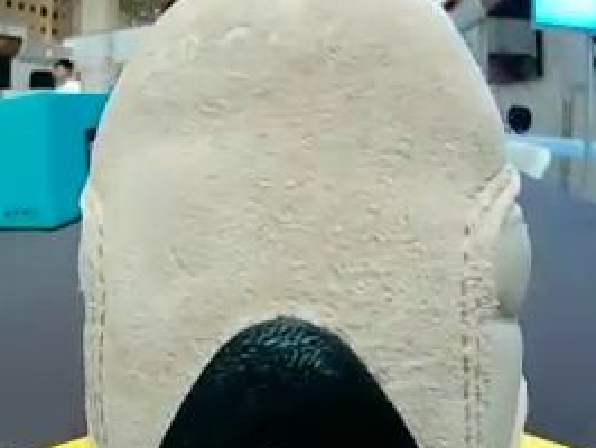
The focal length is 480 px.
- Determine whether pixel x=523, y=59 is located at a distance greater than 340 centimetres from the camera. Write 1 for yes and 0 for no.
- 1
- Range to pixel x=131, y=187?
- about 0.062 metres
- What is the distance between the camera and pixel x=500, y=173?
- about 0.060 metres
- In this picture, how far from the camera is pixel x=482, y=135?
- about 0.060 metres
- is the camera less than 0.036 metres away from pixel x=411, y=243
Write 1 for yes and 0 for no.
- 0
